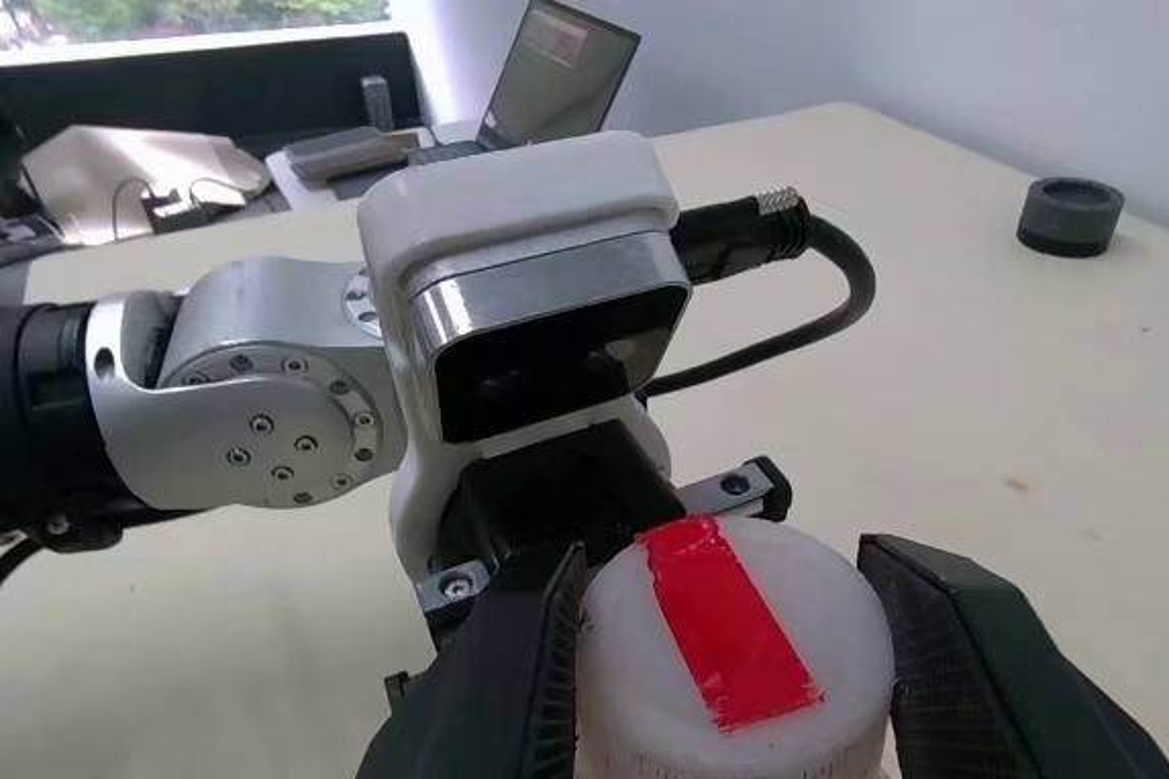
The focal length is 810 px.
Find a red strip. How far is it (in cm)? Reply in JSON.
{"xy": [749, 673], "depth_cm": 9.0}
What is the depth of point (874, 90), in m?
0.856
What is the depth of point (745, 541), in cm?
10.5
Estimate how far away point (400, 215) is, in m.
0.118
